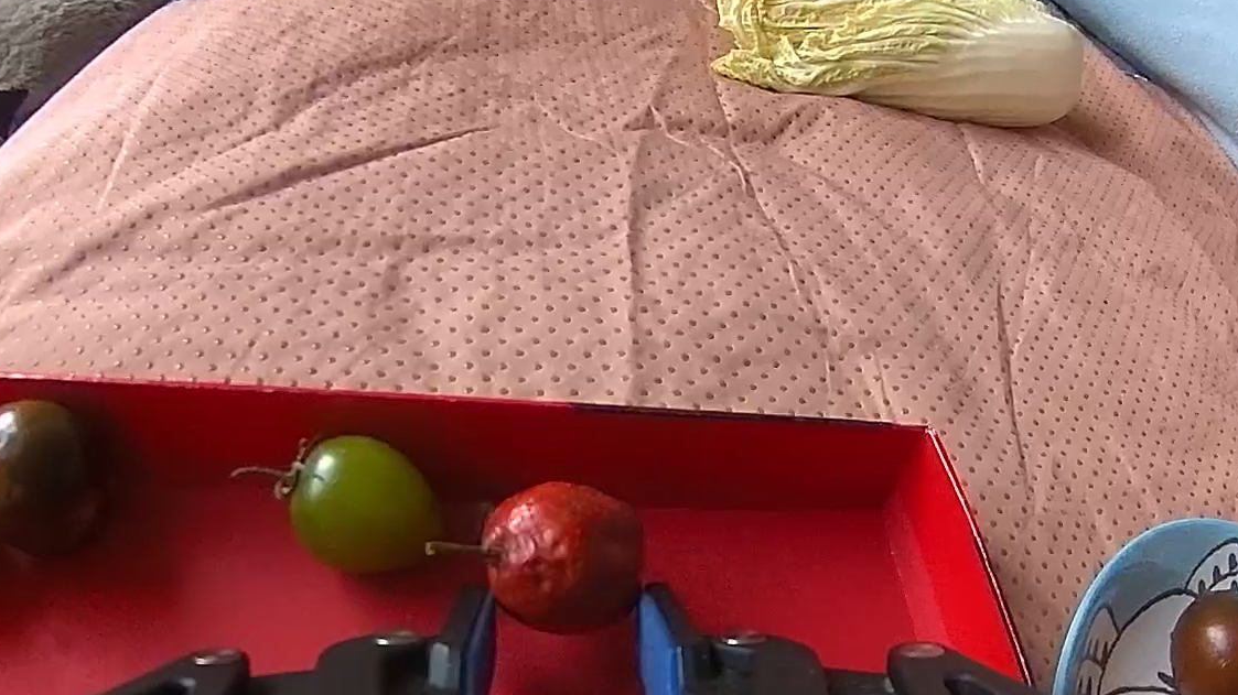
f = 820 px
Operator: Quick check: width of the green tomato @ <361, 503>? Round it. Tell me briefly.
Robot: That'd be about 3 cm.
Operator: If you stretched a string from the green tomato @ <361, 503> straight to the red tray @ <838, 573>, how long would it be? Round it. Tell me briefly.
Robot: 12 cm or so.
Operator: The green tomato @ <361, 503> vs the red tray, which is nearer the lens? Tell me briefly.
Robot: The green tomato.
